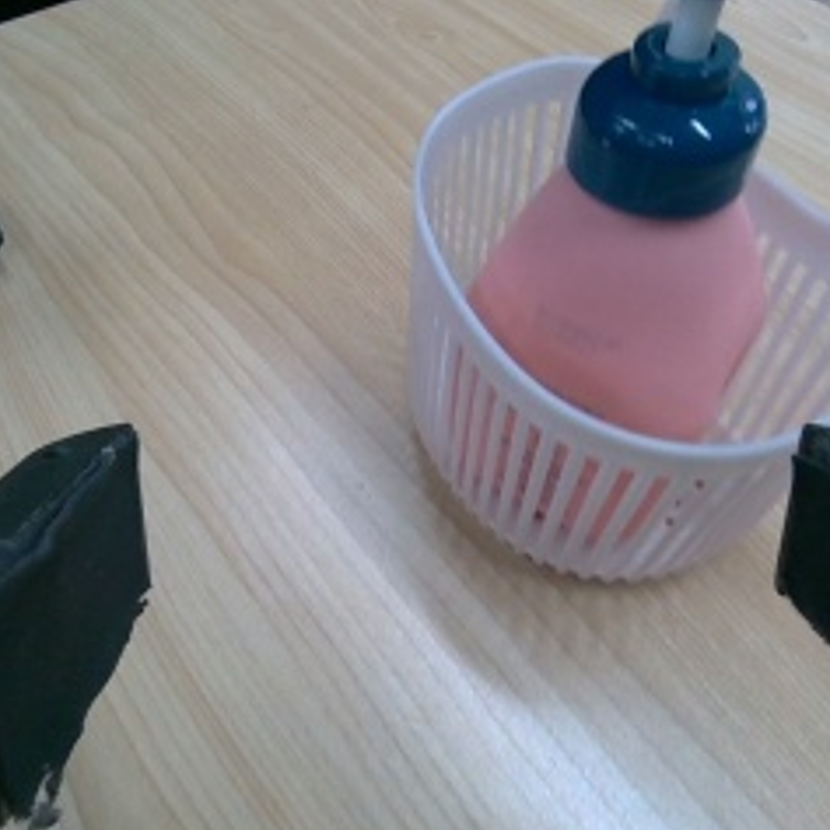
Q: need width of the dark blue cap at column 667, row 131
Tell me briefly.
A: Width-wise, the dark blue cap at column 667, row 131 comes in at 35 millimeters.
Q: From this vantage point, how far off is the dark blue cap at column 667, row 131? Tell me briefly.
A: The dark blue cap at column 667, row 131 appears at a camera distance of 146 millimeters.
